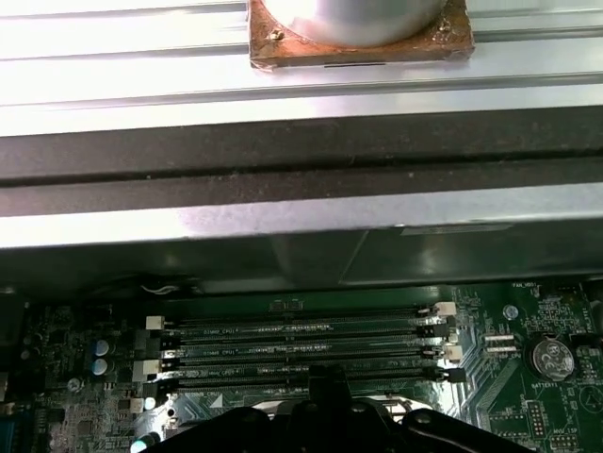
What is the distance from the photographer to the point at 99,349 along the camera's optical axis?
186 mm

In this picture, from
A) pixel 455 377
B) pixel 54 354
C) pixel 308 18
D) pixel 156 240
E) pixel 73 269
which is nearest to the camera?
pixel 156 240

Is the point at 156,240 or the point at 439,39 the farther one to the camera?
the point at 439,39

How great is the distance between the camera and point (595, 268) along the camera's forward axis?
0.189 metres

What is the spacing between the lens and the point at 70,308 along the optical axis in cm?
20.1

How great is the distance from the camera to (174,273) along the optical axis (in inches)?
6.35

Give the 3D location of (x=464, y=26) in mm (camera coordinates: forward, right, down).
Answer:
(250, 111, -138)

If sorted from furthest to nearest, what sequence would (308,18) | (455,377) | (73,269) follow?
(308,18) → (455,377) → (73,269)

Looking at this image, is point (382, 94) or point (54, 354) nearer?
point (54, 354)

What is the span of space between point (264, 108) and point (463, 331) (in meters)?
0.186

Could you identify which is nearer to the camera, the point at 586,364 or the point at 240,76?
the point at 586,364

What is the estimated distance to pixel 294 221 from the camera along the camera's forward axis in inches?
2.24

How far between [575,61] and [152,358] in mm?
321

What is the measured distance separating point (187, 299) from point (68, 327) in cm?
6.8

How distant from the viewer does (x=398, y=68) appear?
25.5 centimetres

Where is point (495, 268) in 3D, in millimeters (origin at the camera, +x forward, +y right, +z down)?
(166, 87, 16)

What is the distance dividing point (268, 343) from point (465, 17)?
24.8 cm

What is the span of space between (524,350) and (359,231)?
0.596 ft

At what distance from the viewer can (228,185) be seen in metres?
0.058

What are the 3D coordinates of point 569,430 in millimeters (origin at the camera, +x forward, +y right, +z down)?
(181, 132, 97)

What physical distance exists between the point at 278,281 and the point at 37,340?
0.438ft

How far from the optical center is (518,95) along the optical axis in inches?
9.77

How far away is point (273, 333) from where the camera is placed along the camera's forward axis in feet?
0.637
